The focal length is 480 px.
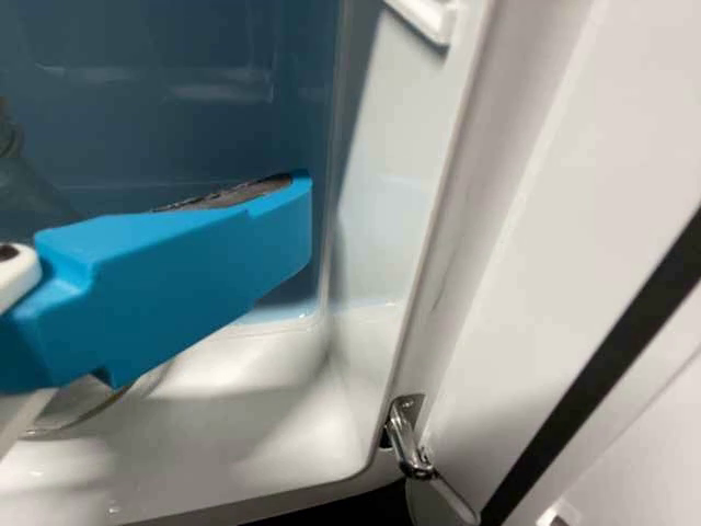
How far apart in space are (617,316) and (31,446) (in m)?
0.207

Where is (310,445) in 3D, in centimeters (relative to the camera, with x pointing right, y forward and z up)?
(-1.5, 19.7, -7.5)

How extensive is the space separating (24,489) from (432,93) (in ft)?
0.637

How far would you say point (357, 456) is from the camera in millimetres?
189

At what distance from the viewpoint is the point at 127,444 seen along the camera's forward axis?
0.191 meters

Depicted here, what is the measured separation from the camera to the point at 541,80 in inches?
3.41

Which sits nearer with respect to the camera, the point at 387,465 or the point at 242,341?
the point at 387,465

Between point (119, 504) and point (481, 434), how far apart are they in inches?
5.22

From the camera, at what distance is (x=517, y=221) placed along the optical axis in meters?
0.100

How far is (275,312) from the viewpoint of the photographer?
0.246 meters

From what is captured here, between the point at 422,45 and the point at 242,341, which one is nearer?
the point at 422,45

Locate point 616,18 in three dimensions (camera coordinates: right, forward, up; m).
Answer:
(0.041, 0.074, 0.038)

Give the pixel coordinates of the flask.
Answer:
[16, 186]

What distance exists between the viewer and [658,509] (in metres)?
0.102

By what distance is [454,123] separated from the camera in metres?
0.094

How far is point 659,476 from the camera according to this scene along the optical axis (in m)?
0.099

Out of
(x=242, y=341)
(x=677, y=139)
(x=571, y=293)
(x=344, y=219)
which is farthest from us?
(x=242, y=341)

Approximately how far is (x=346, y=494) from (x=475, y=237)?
0.460 feet
